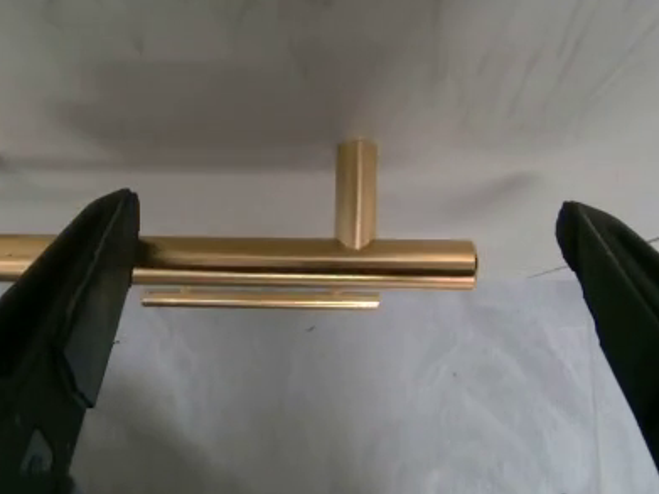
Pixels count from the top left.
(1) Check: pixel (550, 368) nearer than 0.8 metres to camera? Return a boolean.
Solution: True
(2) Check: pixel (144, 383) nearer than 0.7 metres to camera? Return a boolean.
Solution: True
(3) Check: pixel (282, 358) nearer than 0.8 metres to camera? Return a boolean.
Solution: True
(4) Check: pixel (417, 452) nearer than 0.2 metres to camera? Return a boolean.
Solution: False
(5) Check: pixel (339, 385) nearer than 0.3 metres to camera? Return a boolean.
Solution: False
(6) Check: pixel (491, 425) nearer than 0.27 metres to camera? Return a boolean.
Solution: False
